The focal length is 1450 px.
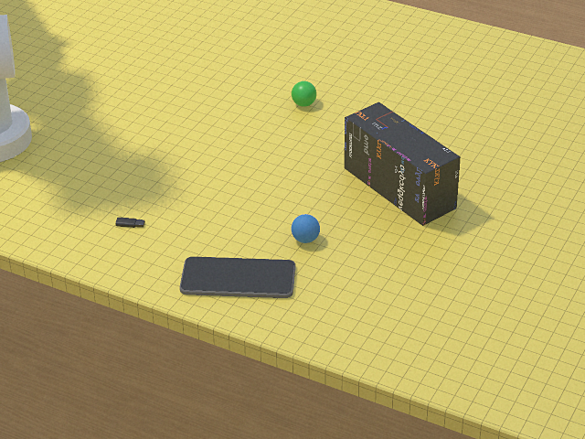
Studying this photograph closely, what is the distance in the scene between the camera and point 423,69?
92.22 inches

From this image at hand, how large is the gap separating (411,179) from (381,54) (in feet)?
1.437

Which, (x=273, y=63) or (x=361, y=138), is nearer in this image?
(x=361, y=138)

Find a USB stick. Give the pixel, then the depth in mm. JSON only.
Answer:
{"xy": [130, 222], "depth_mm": 2025}

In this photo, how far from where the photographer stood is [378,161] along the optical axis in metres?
2.048

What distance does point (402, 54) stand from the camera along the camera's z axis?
2.378 metres

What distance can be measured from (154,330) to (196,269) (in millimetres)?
1022

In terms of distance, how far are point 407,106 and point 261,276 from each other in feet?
1.539

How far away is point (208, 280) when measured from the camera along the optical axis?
1924 millimetres

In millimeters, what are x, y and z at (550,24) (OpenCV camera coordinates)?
(690, -522, 3869)

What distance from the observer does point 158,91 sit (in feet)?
7.548

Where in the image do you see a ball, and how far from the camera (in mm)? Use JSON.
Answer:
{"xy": [303, 93], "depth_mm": 2233}

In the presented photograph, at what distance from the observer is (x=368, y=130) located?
2.047 meters

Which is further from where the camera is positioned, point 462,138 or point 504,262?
point 462,138

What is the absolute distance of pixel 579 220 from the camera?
2.028 metres

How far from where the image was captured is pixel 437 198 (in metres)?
2.010

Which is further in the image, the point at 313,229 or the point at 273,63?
the point at 273,63

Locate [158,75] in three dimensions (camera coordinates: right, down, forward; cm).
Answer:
(-21.6, -23.2, 233.6)

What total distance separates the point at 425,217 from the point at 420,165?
7.9cm
